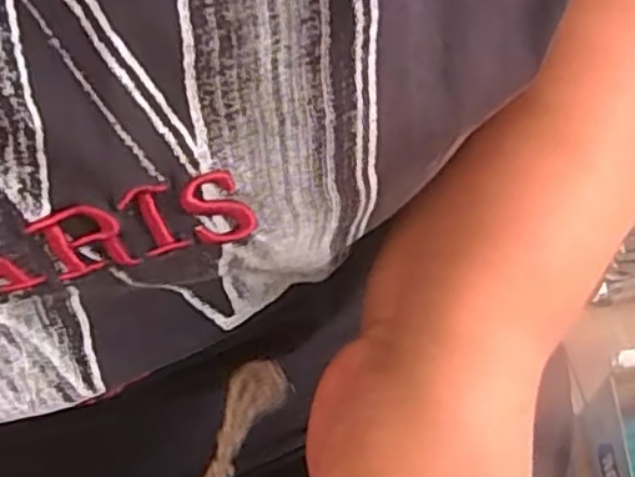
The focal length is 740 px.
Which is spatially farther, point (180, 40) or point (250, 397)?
point (250, 397)

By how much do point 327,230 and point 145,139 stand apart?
2.09 inches

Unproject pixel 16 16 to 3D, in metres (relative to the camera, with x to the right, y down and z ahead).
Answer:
(-0.055, -0.040, 0.149)

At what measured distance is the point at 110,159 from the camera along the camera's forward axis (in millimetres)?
159

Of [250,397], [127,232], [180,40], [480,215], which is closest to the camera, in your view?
[180,40]

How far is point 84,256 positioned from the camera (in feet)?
0.579

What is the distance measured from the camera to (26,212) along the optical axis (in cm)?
16.2

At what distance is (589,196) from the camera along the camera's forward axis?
0.201 metres

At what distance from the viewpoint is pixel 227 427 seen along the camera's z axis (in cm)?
23.5

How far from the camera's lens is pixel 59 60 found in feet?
0.497

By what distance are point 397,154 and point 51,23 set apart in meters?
0.077

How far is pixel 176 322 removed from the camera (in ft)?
0.694

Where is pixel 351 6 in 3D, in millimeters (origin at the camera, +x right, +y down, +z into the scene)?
(7, -45, 152)

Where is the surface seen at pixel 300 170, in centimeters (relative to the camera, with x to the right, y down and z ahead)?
(-0.4, -1.5, 17.3)

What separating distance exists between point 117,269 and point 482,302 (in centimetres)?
8.9

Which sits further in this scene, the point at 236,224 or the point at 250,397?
the point at 250,397

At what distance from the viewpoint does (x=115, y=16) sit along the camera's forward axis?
150 mm

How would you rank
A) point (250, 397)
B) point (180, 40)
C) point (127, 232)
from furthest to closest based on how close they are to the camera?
point (250, 397) > point (127, 232) > point (180, 40)

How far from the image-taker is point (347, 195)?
0.603 ft

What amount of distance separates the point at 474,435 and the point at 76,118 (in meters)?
0.110

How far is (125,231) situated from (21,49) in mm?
43

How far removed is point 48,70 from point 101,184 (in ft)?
0.078

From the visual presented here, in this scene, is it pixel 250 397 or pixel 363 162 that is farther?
pixel 250 397
